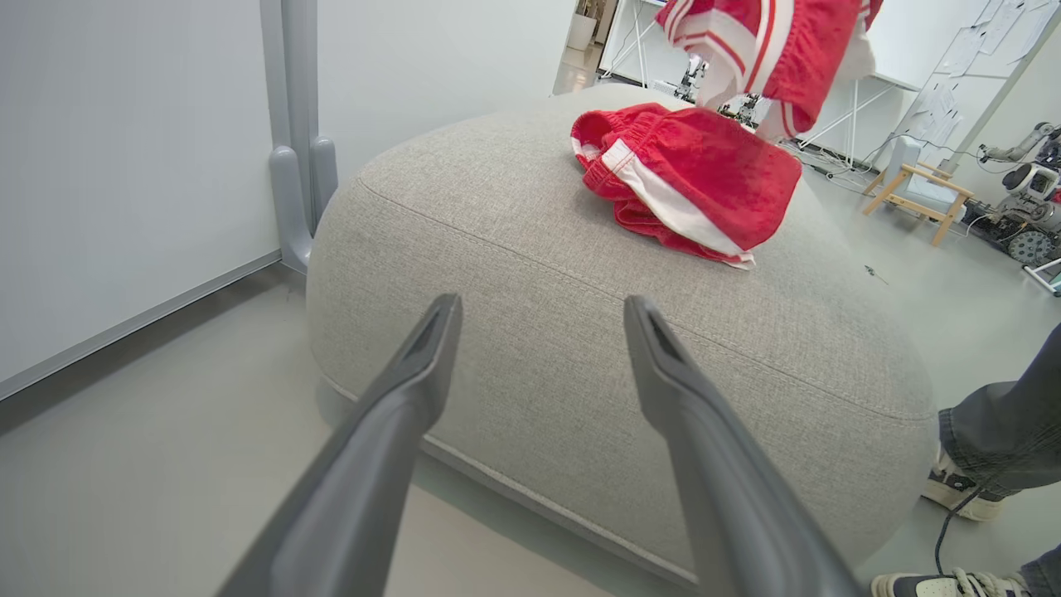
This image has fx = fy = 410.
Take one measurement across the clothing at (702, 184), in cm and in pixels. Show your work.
True size: about 20.1 cm
Edges: (572, 129), (781, 218)
Apparent size = sqrt((781 - 572)^2 + (218 - 129)^2) = 227 px
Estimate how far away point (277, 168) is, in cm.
54.6
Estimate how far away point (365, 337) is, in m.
0.36
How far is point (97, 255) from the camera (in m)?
0.40
